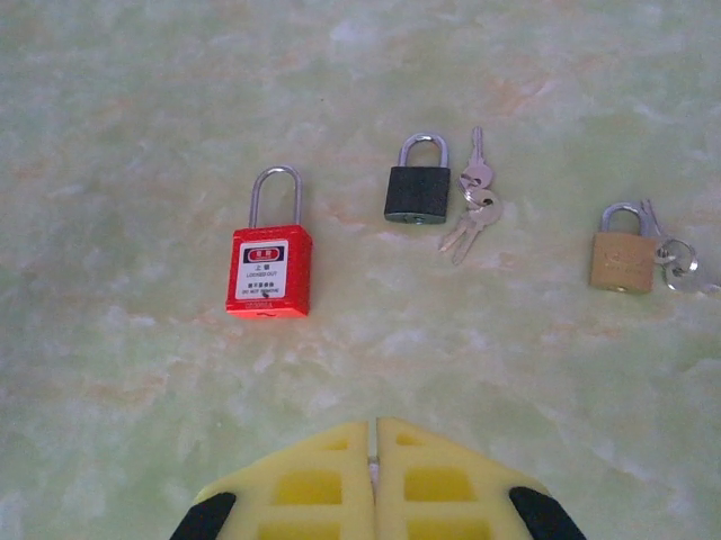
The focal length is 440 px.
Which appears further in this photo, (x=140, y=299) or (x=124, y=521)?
(x=140, y=299)

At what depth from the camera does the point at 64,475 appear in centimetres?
23.9

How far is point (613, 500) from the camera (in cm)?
17.6

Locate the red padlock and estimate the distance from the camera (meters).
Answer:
[294, 281], 0.218 meters

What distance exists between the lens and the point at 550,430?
189 mm

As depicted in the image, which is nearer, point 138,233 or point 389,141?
point 389,141

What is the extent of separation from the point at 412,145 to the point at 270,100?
0.104 metres

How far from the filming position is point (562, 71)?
239mm

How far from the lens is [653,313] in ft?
0.633

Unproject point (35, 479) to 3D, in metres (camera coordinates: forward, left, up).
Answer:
(0.242, 0.183, -0.117)

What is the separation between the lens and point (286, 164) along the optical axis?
0.862 feet

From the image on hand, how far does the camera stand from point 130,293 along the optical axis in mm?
264

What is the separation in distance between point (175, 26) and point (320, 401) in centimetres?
29.7

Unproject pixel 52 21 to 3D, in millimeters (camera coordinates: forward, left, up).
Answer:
(365, 262, 210)

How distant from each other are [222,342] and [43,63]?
11.74 inches

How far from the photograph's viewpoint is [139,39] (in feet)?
1.090

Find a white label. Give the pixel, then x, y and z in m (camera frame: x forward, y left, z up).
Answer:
(263, 270), at (0.223, 0.051, 0.000)

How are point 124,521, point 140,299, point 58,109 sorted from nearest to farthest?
point 124,521 → point 140,299 → point 58,109

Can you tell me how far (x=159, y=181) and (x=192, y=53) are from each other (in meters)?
0.103
